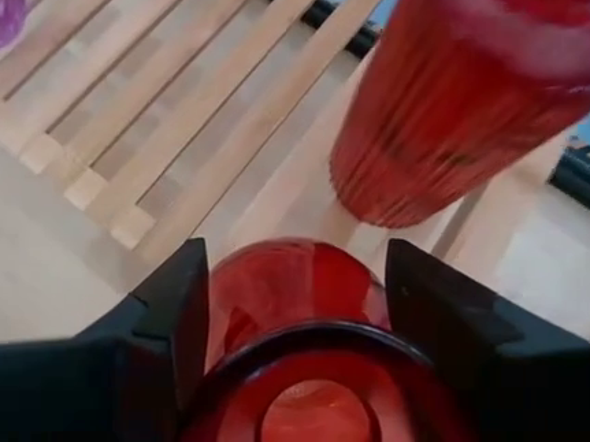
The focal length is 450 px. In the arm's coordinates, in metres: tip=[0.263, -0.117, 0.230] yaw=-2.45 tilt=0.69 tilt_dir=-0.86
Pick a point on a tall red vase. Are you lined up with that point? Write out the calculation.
Tall red vase: pixel (466, 88)
Going straight down, the gripper lands at: (276, 324)
Gap right in the picture ≈ 0.037 m
Gap up in the picture ≈ 0.038 m
Picture right, in the arm's axes = (cos(yaw), sin(yaw)) = (cos(-2.45), sin(-2.45)) = (-0.770, -0.638)
Picture up, in the arm's axes = (-sin(yaw), cos(yaw)) = (0.638, -0.770)
Move = gap right × picture right + gap up × picture up = 0.037 × (-0.770, -0.638) + 0.038 × (0.638, -0.770) = (-0.004, -0.053) m
New position = tip + move = (0.263, -0.117) + (-0.004, -0.053) = (0.259, -0.170) m
Distance to move = √((-0.004)² + (-0.053)²) = 0.053 m
Lined up (within 0.02 m)? 0.053 ≥ 0.02, so no
